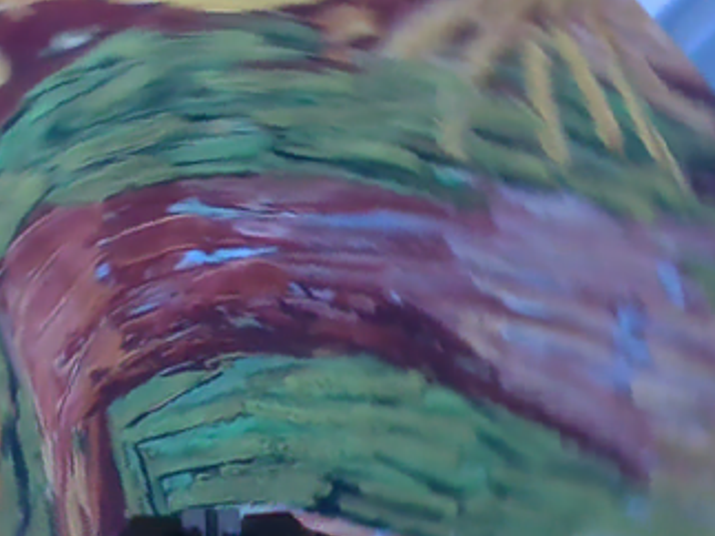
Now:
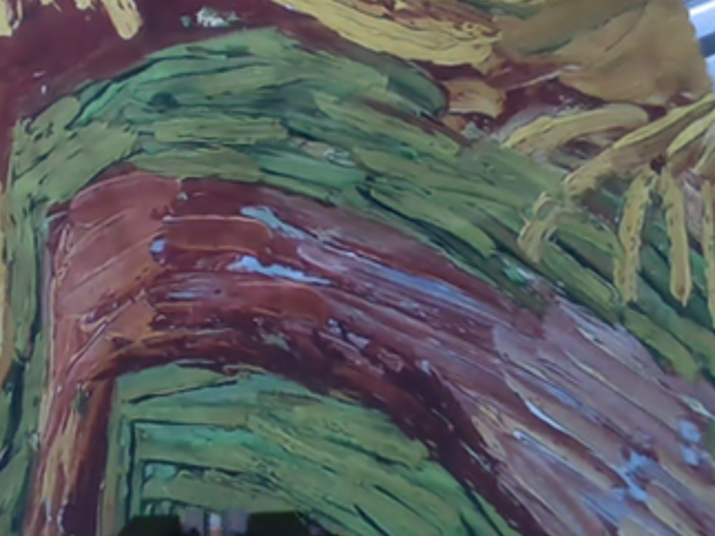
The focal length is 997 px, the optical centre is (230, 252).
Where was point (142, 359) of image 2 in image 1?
[126, 382]
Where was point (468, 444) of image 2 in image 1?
[461, 357]
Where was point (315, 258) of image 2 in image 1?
[254, 230]
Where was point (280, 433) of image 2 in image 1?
[279, 407]
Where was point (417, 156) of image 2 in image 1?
[315, 98]
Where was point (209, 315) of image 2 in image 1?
[174, 319]
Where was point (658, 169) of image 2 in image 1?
[543, 24]
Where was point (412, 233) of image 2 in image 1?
[338, 174]
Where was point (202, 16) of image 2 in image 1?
[62, 40]
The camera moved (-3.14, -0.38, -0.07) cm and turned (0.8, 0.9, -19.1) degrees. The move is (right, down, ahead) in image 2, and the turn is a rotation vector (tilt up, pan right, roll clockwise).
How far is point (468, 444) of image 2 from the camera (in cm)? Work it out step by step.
In image 1: (461, 357)
Lens distortion: small
Corrected for the turn = (461, 357) rotated by (-0.8, -0.9, 19.1) degrees = (396, 438)
Disparity in x = 396 - 468 = -72 px
Pixels from centre = 396 - 230 = 166 px
Depth = (focal length * move right - pixels from centre * move ahead) / disparity = (997 * (-3.14) - 166 * (-0.07)) / (-72) = (-3130.58 - (-11.62)) / (-72) = -3118.96 / (-72) = 43.3 cm
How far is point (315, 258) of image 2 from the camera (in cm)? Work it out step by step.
In image 1: (254, 230)
Lens distortion: small
Corrected for the turn = (254, 230) rotated by (-0.8, -0.9, 19.1) degrees = (242, 250)
Disparity in x = 242 - 315 = -73 px
Pixels from centre = 242 - 230 = 12 px
Depth = (focal length * move right - pixels from centre * move ahead) / disparity = (997 * (-3.14) - 12 * (-0.07)) / (-73) = (-3130.58 - (-0.84)) / (-73) = -3129.74 / (-73) = 42.9 cm
